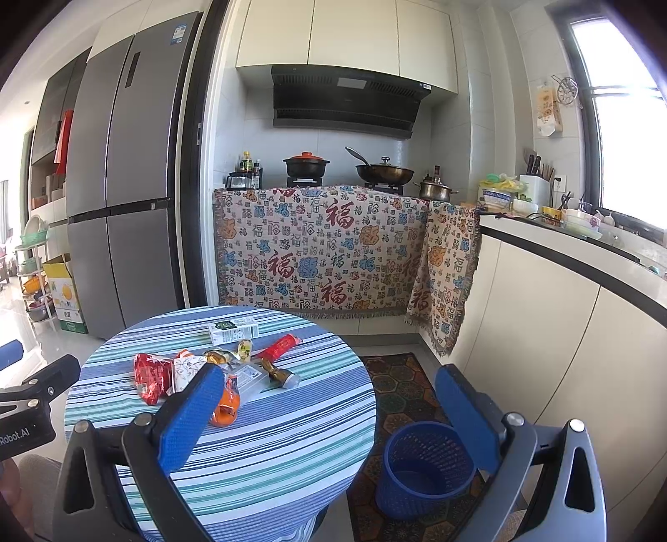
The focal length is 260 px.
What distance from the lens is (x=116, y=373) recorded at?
0.372 metres

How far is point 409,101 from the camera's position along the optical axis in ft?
3.529

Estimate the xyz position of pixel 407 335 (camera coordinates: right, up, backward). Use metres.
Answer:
(0.400, -0.247, -1.253)

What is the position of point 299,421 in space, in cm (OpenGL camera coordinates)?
(-4.6, -20.8, -35.8)

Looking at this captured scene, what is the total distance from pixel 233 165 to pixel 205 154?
360mm

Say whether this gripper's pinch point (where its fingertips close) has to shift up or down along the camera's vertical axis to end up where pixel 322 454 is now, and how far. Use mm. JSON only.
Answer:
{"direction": "down", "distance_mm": 198}

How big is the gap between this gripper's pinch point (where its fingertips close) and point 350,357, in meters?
0.391

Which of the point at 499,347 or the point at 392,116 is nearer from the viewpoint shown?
the point at 499,347

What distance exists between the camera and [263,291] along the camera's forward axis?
112.9 centimetres

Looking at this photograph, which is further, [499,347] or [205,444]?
[499,347]

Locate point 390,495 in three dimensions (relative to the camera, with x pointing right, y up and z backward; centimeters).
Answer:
(15.8, -53.7, -48.6)

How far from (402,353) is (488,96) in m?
1.336

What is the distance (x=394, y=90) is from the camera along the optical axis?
96.8 cm

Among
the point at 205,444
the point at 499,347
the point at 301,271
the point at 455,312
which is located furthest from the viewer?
the point at 301,271

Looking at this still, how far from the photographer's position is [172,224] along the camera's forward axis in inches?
35.57

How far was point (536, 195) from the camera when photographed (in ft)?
2.185

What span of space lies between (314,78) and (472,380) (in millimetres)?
1471

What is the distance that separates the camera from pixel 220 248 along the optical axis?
102.9cm

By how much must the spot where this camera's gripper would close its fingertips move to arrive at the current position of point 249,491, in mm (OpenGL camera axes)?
(-103, -221, -105)

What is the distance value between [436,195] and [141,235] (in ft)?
4.220

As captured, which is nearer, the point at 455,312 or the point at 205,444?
the point at 205,444

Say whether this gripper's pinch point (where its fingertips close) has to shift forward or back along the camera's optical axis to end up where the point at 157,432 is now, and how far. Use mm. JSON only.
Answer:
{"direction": "back", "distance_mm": 68}

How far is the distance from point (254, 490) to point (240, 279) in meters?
0.958

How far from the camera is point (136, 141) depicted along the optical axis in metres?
0.672

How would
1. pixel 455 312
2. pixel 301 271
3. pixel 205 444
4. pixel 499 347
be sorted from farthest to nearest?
pixel 301 271
pixel 455 312
pixel 499 347
pixel 205 444

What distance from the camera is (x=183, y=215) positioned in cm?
91.5

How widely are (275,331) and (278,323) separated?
0.109ft
